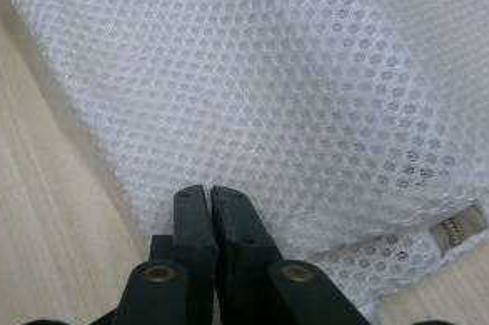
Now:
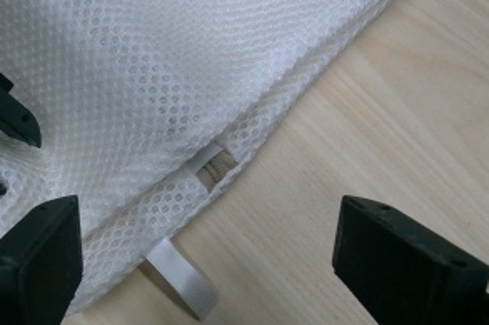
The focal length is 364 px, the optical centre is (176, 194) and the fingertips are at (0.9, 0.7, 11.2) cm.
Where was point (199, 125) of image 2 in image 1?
[468, 174]
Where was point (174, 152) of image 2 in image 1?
[424, 203]
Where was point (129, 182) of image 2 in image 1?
[347, 227]
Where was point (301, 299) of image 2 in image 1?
out of view
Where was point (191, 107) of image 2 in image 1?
[459, 146]
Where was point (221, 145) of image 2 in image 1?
[473, 201]
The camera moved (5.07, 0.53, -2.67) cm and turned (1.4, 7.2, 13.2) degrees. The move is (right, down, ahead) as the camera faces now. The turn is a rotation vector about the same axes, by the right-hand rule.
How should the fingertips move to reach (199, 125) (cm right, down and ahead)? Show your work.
Same point in image 1: (468, 174)
Lens distortion: small
With the camera's turn undone = (468, 174) rotated by (-1.4, -7.2, -13.2) degrees = (389, 129)
Shift in x = 389 − 199 = 190 px
Pixels from centre = 389 − 176 = 213 px
Depth = (focal length × move right − pixels from centre × move ahead) / shift = (364 × 5.07 − 213 × (-2.67)) / 190 = (1845.48 − (-568.71)) / 190 = 2414.19 / 190 = 12.7 cm
Right of the camera = (x − centre x) × depth / focal length = (199 − 176) × 12.7 / 364 = 0.8 cm
Down from the camera = (y − centre y) × depth / focal length = (125 − 194) × 12.7 / 364 = -2.4 cm
From the fingertips = (right, down, depth) − fingertips = (0.8, -2.4, 12.7) − (0.9, 0.7, 11.2) = (-0.1, -3.1, 1.5) cm
Between the fingers? no
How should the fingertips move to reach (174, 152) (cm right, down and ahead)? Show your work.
Same point in image 1: (424, 203)
Lens distortion: small
With the camera's turn undone = (424, 203) rotated by (-1.4, -7.2, -13.2) degrees = (359, 163)
Shift in x = 359 − 174 = 185 px
Pixels from centre = 359 − 176 = 183 px
Depth = (focal length × move right − pixels from centre × move ahead) / shift = (364 × 5.07 − 183 × (-2.67)) / 185 = (1845.48 − (-488.61)) / 185 = 2334.09 / 185 = 12.6 cm
Right of the camera = (x − centre x) × depth / focal length = (174 − 176) × 12.6 / 364 = -0.1 cm
Down from the camera = (y − centre y) × depth / focal length = (152 − 194) × 12.6 / 364 = -1.5 cm
From the fingertips = (right, down, depth) − fingertips = (-0.1, -1.5, 12.6) − (0.9, 0.7, 11.2) = (-1.0, -2.2, 1.4) cm
Between the fingers? no
